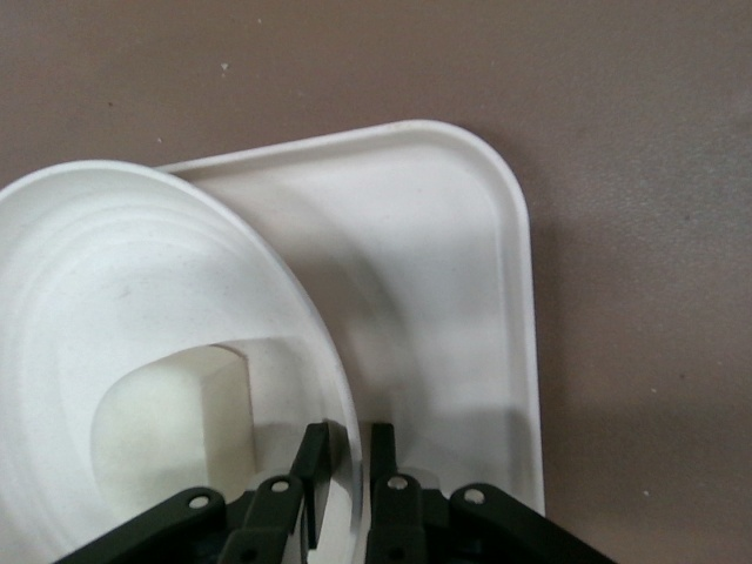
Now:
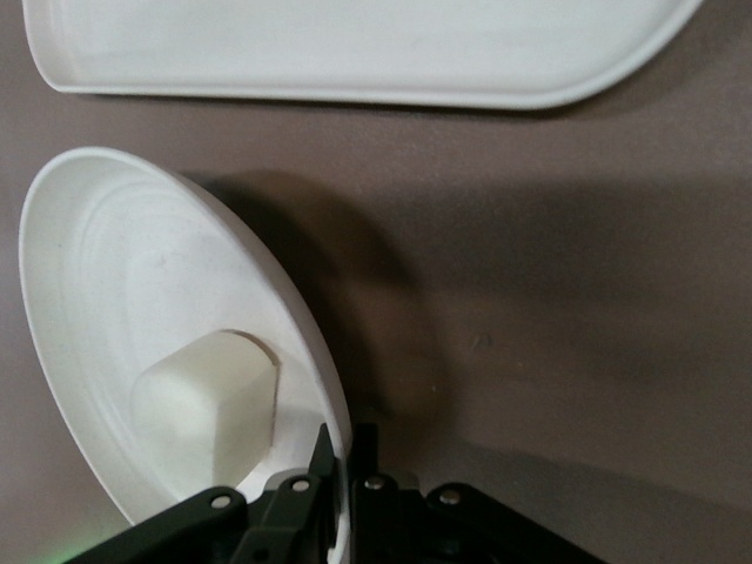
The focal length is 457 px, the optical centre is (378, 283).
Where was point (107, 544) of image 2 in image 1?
on the gripper
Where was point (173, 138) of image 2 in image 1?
out of view
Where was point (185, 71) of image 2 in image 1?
out of view
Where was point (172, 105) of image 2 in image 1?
out of view
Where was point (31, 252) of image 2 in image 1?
out of view
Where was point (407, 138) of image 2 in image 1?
out of view
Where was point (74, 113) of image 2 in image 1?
out of view
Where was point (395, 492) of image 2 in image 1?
on the gripper
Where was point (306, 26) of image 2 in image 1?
out of view
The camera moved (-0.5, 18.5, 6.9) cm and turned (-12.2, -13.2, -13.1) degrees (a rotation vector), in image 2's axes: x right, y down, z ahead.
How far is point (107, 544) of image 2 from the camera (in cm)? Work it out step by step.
Same point in image 1: it moves with the camera, so can't triangulate
Estimated depth ≈ 9.5 cm
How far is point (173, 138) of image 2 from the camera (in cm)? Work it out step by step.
Same point in image 1: out of view, so can't triangulate
Estimated depth ≈ 20.2 cm
